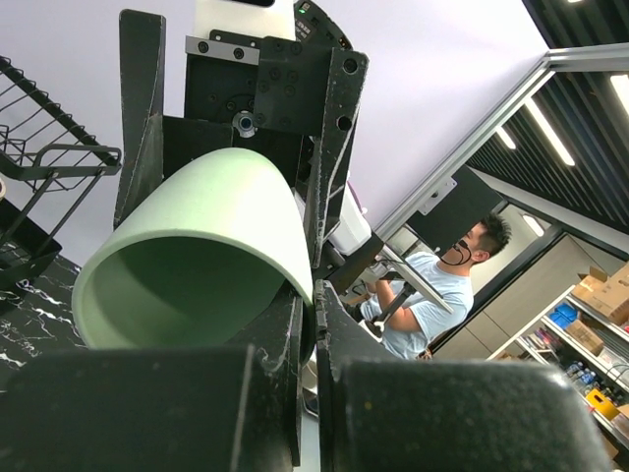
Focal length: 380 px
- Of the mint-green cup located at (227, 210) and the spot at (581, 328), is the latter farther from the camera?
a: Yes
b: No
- a: Yes
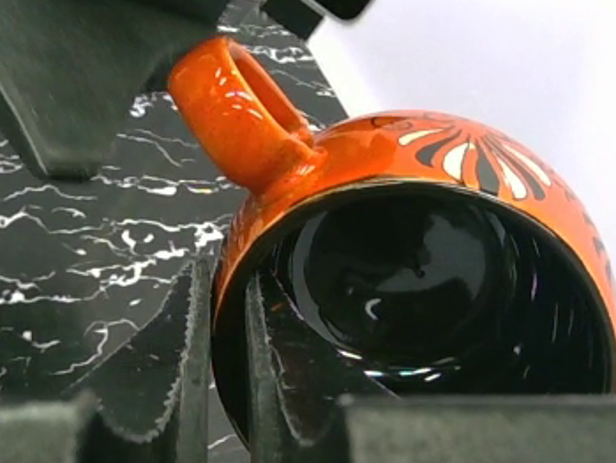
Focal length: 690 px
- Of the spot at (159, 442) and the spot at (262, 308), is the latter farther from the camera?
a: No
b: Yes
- b: Yes
